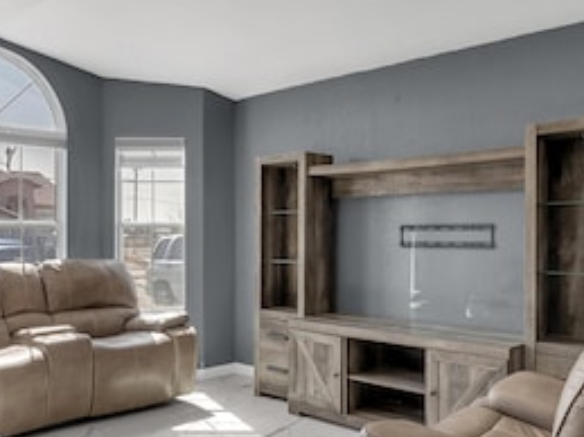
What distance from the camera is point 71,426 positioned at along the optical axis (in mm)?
4088

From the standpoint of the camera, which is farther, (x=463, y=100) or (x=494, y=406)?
(x=463, y=100)

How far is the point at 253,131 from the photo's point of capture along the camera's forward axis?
5535 millimetres

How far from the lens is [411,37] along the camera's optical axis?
4027 mm

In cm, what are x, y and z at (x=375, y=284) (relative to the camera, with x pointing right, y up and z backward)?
(62, -49, -462)

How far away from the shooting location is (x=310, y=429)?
13.2ft

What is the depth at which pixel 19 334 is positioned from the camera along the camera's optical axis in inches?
168

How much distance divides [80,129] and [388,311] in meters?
2.97

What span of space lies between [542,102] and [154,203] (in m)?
3.31

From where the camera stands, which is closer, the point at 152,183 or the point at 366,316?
the point at 366,316

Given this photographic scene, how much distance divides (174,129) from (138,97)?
419 millimetres

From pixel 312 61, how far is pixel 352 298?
1778mm

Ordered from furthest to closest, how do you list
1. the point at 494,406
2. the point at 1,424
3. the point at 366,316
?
the point at 366,316
the point at 1,424
the point at 494,406

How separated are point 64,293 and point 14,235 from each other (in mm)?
860

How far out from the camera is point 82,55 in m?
5.01

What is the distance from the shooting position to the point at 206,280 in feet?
17.8

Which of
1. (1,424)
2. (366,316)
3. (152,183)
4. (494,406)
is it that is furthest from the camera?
(152,183)

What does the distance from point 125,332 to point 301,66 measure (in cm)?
236

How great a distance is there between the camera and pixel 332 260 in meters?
4.87

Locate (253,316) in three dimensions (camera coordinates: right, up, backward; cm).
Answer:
(-32, -84, -542)

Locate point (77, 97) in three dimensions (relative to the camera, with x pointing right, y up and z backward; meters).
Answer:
(-1.78, 1.00, -5.38)

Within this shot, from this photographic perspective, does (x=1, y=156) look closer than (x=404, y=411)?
No

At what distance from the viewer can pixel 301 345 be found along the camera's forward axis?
4.38 metres
